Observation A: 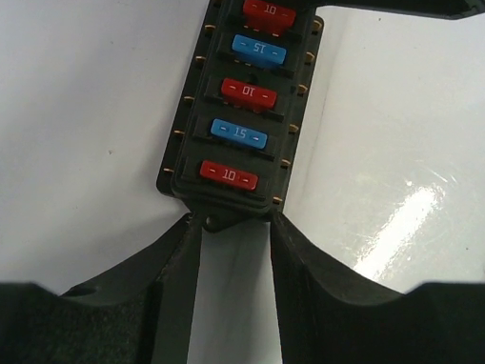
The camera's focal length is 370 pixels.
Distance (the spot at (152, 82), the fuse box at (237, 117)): 5 cm
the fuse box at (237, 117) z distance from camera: 14 cm
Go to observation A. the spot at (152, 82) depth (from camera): 16 cm
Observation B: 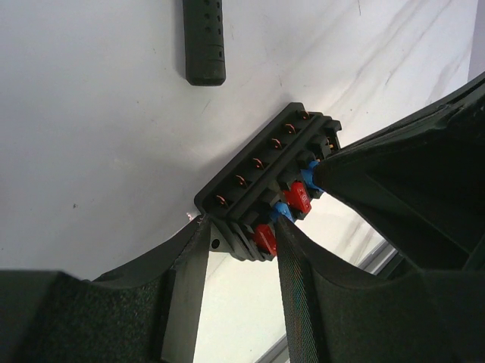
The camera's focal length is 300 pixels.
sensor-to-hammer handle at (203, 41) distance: 13 cm
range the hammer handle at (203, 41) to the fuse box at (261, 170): 7 cm
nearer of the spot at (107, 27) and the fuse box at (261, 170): the spot at (107, 27)
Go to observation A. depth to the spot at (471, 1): 8 cm
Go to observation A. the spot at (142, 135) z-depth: 16 cm
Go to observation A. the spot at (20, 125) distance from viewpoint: 15 cm
